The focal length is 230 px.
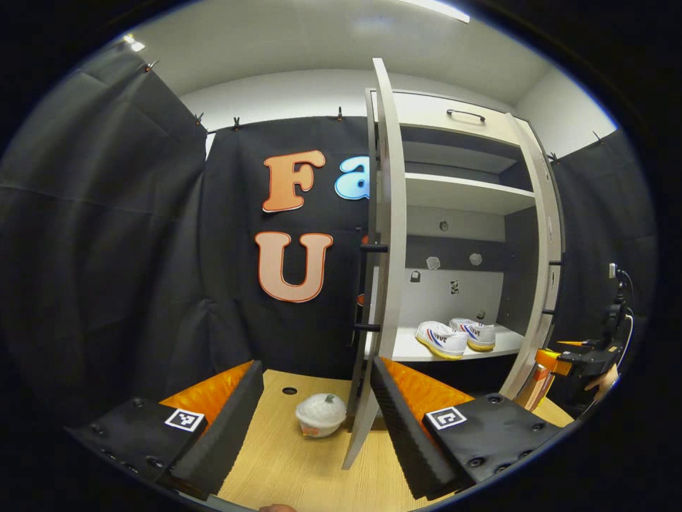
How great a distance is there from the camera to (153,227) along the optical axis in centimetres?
62.1

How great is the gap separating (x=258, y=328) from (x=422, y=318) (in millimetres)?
710

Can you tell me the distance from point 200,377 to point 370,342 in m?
0.82

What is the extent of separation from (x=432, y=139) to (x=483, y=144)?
16.3 cm

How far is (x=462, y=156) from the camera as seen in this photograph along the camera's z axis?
61.5 cm

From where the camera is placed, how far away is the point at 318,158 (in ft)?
3.25

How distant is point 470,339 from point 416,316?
0.883 ft

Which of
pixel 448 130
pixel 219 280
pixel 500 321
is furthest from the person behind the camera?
pixel 219 280

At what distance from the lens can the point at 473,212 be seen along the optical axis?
731 millimetres

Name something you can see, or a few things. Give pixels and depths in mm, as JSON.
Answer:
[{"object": "small white lidded cup", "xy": [320, 414], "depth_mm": 436}]

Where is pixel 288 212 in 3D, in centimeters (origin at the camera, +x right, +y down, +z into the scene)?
(-22.5, -21.4, 95.4)

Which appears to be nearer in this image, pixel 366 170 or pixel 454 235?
pixel 454 235

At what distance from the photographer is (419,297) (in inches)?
29.55

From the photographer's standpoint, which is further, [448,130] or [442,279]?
[442,279]

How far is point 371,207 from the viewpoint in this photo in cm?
47.7

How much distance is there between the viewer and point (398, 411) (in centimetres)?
7.9

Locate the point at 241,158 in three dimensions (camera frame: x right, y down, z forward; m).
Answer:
(-0.512, -0.588, 1.015)

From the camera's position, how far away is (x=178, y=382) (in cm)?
60.7
